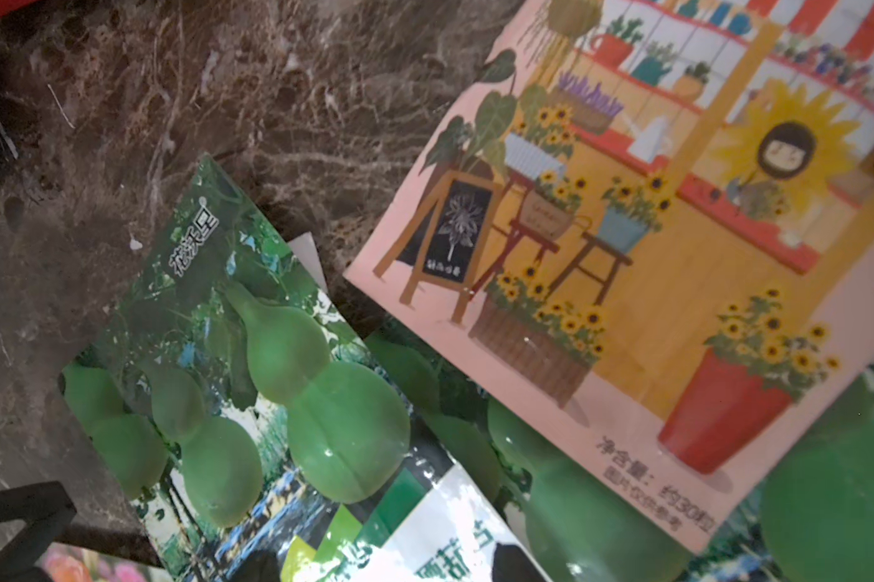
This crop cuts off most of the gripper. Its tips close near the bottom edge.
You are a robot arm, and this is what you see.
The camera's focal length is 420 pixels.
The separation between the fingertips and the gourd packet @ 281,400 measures 6.6 cm.
